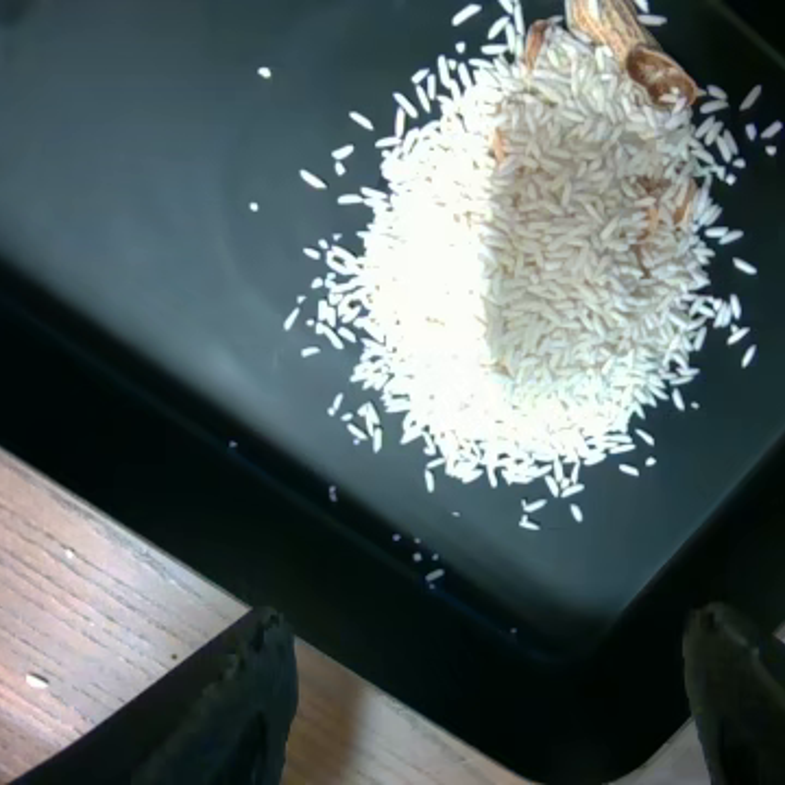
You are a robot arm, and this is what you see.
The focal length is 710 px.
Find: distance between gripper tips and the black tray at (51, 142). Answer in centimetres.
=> approximately 16.6 centimetres
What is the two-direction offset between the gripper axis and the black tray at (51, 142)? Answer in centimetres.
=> left by 10.8 centimetres, up by 5.1 centimetres
